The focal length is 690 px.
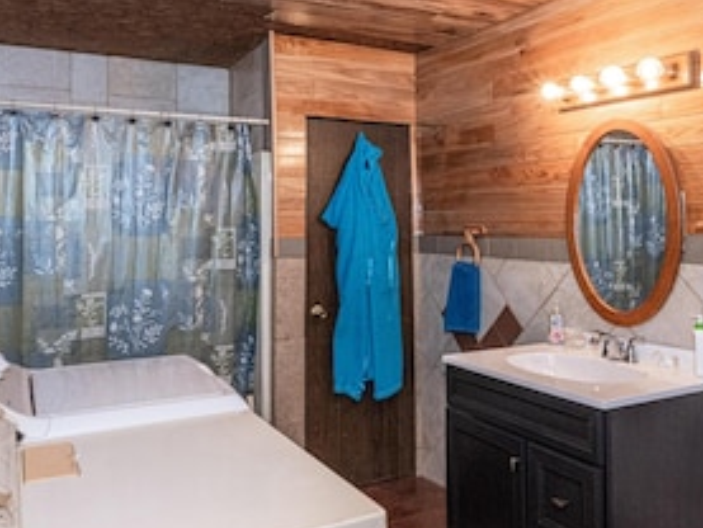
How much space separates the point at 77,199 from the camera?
294 centimetres

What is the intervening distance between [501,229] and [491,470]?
1082mm

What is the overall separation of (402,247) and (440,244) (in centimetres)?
22

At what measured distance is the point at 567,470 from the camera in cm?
204

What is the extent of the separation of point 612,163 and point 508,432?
1021 mm

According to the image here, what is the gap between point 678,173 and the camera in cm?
220

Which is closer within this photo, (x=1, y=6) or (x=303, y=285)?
(x=1, y=6)

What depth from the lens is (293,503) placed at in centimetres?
138

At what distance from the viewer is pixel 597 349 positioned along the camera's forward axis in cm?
248

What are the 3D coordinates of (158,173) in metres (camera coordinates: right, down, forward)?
(-0.82, -0.40, 3.08)

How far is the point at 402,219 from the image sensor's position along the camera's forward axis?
11.6 feet

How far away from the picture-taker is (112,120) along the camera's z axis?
2.98 metres

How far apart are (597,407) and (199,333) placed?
1876 millimetres

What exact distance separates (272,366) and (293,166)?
0.92 metres

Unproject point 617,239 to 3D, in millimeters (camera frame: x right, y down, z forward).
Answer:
(975, -91, 2431)

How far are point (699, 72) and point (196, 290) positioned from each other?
2216 millimetres

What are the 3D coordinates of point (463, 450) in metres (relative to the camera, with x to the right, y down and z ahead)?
(0.41, 0.66, 2.51)

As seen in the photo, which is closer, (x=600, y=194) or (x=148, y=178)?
(x=600, y=194)

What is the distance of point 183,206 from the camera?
3.14 metres

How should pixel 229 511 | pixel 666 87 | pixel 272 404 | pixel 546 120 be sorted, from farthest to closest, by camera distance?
pixel 272 404
pixel 546 120
pixel 666 87
pixel 229 511

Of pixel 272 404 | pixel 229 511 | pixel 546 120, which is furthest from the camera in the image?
pixel 272 404

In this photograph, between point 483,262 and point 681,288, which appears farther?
point 483,262

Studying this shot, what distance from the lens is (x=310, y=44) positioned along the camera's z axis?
3195 millimetres
